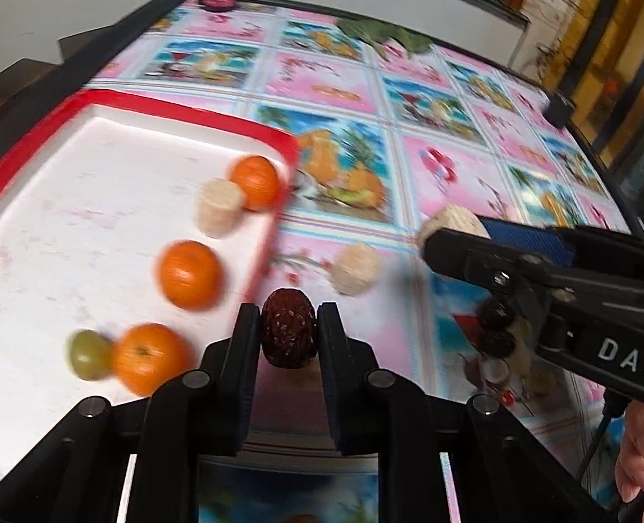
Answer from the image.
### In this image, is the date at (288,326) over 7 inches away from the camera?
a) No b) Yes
a

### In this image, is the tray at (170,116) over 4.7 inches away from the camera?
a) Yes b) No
a

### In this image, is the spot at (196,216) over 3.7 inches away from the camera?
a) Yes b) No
a

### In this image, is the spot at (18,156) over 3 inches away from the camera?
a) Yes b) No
a

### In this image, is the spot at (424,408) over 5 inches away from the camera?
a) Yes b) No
b

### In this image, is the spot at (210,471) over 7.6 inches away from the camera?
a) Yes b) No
b

